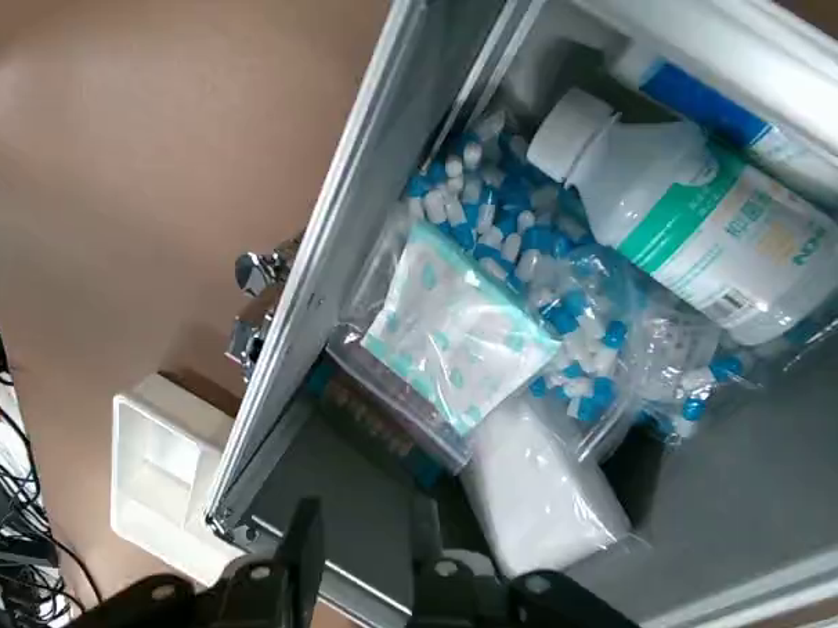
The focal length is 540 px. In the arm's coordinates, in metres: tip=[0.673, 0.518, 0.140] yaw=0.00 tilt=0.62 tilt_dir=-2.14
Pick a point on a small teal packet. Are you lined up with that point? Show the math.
Small teal packet: pixel (457, 325)
Going straight down, the gripper lands at: (442, 367)
Offset right in the picture: about 0.004 m
Offset up in the picture: about 0.020 m
Picture right, in the arm's axes = (cos(yaw), sin(yaw)) = (cos(0.00), sin(0.00)) = (1.000, 0.000)
Picture up, in the arm's axes = (-sin(yaw), cos(yaw)) = (0.000, 1.000)
Move = offset right * picture right + offset up * picture up = 0.004 * (1.000, 0.000) + 0.020 * (0.000, 1.000) = (0.004, 0.020) m
Target = tip + move = (0.673, 0.518) + (0.004, 0.020) = (0.677, 0.538) m
Distance to move = sqrt(0.004^2 + 0.020^2) = 0.02040 m
Lined up (within 0.02 m)? 0.02040 >= 0.02, so no
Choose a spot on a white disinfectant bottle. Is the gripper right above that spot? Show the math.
White disinfectant bottle: pixel (672, 208)
Going straight down, the gripper lands at: (442, 367)
Offset right in the picture: about 0.066 m
Offset up in the picture: about 0.071 m
Picture right, in the arm's axes = (cos(yaw), sin(yaw)) = (cos(0.00), sin(0.00)) = (1.000, 0.000)
Picture up, in the arm's axes = (-sin(yaw), cos(yaw)) = (0.000, 1.000)
Move = offset right * picture right + offset up * picture up = 0.066 * (1.000, 0.000) + 0.071 * (0.000, 1.000) = (0.066, 0.071) m
Target = tip + move = (0.673, 0.518) + (0.066, 0.071) = (0.739, 0.589) m
Distance to move = sqrt(0.066^2 + 0.071^2) = 0.097 m
Lined up (within 0.02 m)? 0.097 >= 0.02, so no
